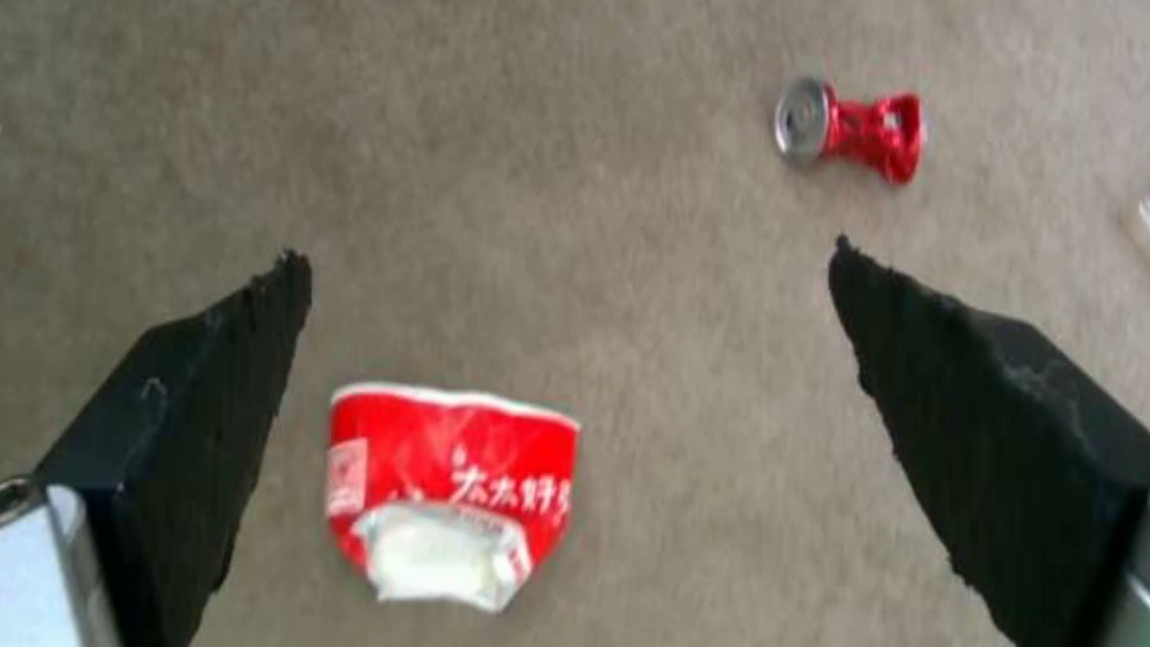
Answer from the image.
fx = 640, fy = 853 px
The real-world length of the flattened red-and-white packet at x=449, y=510 comes to approximately 0.144 meters.
